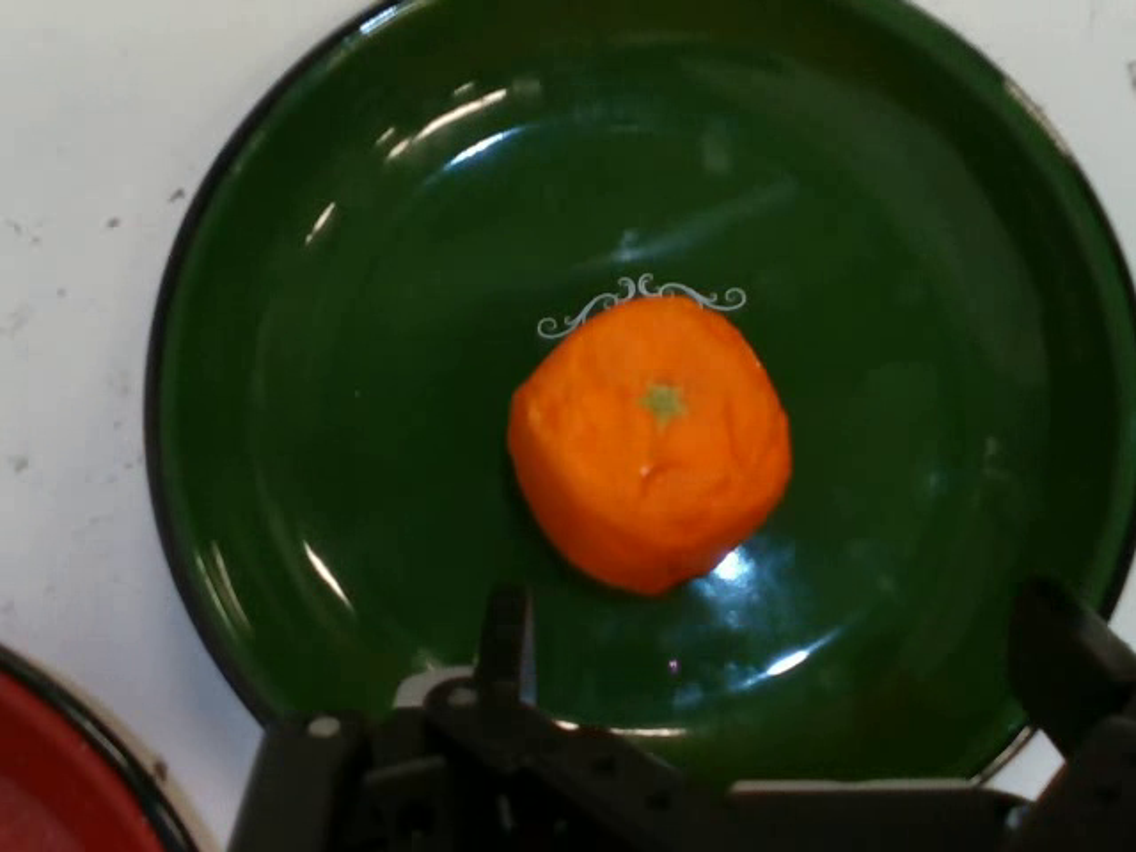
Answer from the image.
from the camera's view, the green plate at <467, 169> is, relative to the orange fruit at <648, 426>, on the left.
The way the green plate at <467, 169> must go, vertically in the frame, to land at the orange fruit at <648, 426> is down.
